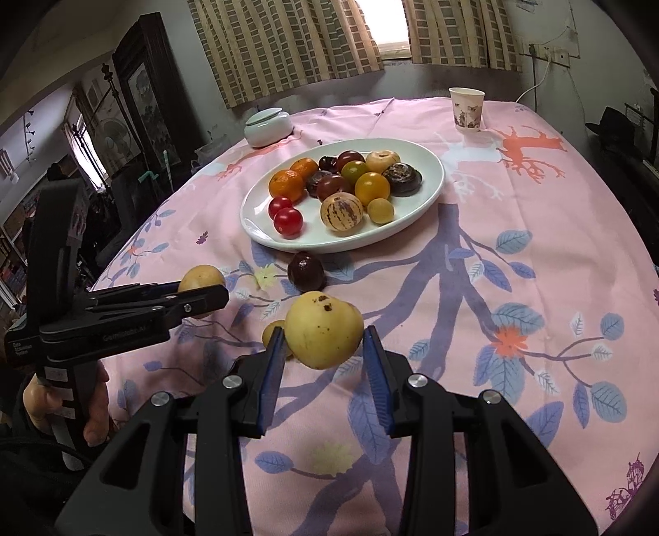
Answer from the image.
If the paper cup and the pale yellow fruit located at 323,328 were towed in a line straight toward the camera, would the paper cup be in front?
no
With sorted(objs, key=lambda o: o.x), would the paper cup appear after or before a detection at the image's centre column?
after
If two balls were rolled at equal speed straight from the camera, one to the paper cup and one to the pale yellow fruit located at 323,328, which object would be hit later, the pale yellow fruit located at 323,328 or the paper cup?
the paper cup
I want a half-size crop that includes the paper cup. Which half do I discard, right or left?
left
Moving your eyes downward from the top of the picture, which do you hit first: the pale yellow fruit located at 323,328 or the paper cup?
the paper cup
